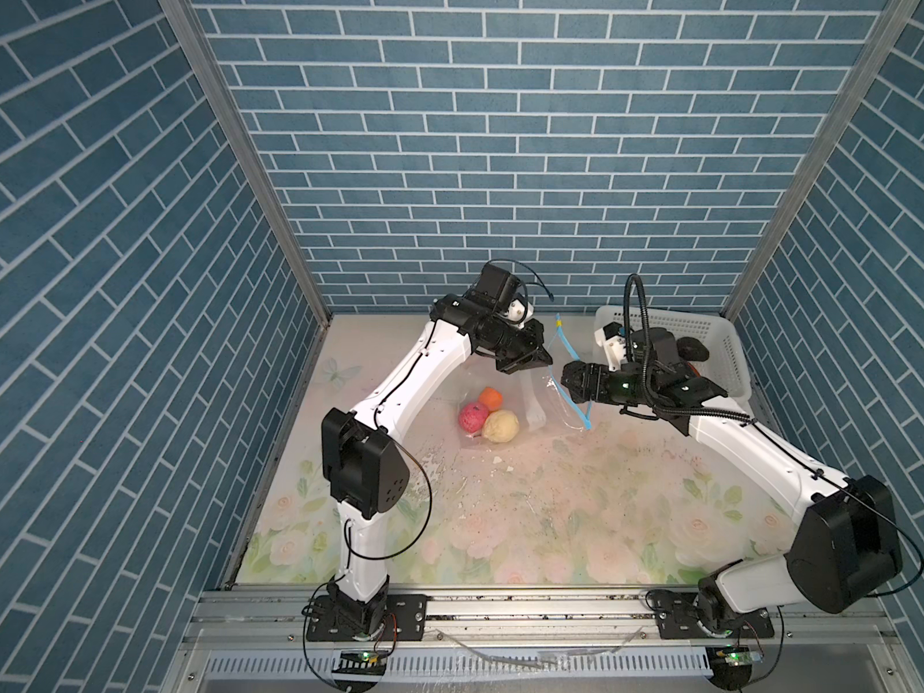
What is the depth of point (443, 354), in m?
0.565
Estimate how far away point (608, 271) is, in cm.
115.0
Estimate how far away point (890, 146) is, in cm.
74.8
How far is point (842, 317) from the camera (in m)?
0.845
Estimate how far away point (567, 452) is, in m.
0.967
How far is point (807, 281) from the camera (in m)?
0.953
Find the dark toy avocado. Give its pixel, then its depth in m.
(689, 348), 1.092 m
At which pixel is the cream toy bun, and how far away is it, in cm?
(499, 426), 94.1 cm
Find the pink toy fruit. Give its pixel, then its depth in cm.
(472, 417), 94.6 cm
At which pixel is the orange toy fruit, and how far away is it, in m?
(493, 400), 0.985 m
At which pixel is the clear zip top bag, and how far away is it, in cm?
(498, 408), 96.1 cm
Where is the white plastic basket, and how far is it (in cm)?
(728, 371), 103.5 cm
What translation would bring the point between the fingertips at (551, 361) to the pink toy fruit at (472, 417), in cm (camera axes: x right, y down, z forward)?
-16.5, 12.7, 13.2
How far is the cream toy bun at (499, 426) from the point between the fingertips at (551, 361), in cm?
21.9
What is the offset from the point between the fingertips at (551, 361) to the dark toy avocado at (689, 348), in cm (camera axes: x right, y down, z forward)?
38.1, -2.8, 27.8
